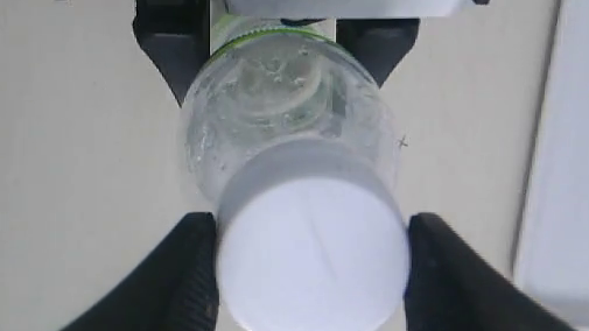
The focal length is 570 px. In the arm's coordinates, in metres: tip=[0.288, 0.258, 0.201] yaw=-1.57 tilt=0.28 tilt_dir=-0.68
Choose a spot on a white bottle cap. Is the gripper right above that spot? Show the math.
White bottle cap: at (310, 260)
Spot straight below the gripper: (233, 100)
Error right in the picture: about -0.005 m, after correcting for the viewing angle (in raw pixels, the point is right of the landing spot)
Error up in the picture: about 0.009 m, after correcting for the viewing angle (in raw pixels, the point is below the landing spot)
Picture right, in the arm's axes = (cos(yaw), sin(yaw)) = (cos(-1.57), sin(-1.57)) = (0.001, -1.000)
Picture up, in the arm's axes = (-sin(yaw), cos(yaw)) = (1.000, 0.001)
Move = error right * picture right + error up * picture up = -0.005 * (0.001, -1.000) + 0.009 * (1.000, 0.001) = (0.009, 0.005) m
Goal = tip + move = (0.288, 0.258) + (0.009, 0.005) = (0.297, 0.263) m
Length of the move = sqrt(0.009^2 + 0.005^2) = 0.010 m
Lined up (within 0.02 m)? 0.010 < 0.02, so yes
